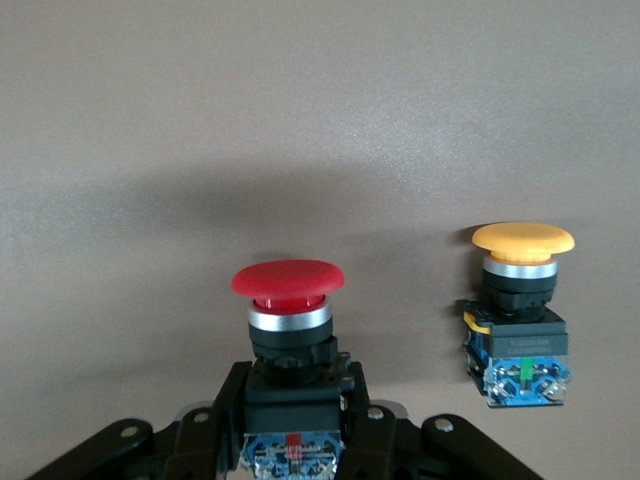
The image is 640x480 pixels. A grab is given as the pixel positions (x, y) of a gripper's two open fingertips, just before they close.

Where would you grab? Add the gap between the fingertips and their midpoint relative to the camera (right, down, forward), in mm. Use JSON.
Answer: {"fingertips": [[438, 312], [563, 301]], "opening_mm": 59, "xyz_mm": [83, 30, 179]}

